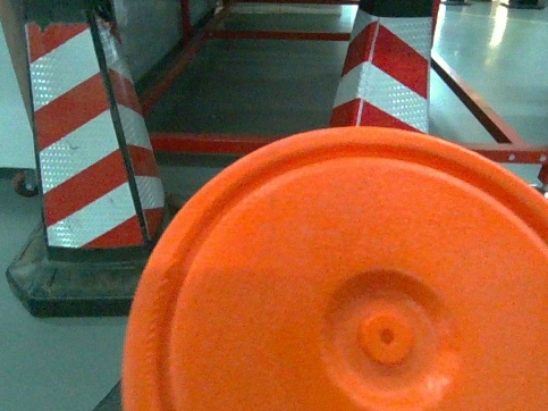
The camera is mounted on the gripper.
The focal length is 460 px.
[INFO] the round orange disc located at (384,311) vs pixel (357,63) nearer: the round orange disc located at (384,311)
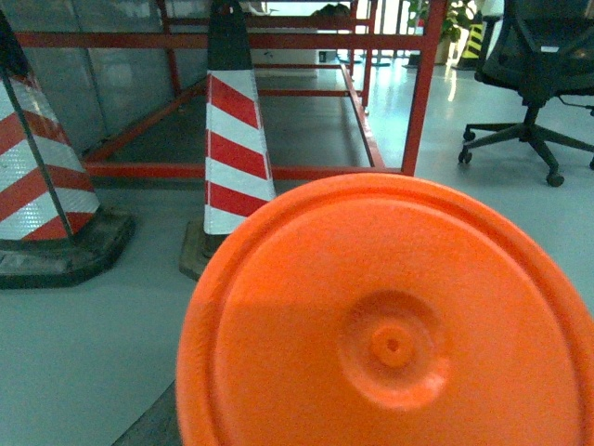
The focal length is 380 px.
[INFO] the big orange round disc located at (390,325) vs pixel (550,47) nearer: the big orange round disc located at (390,325)
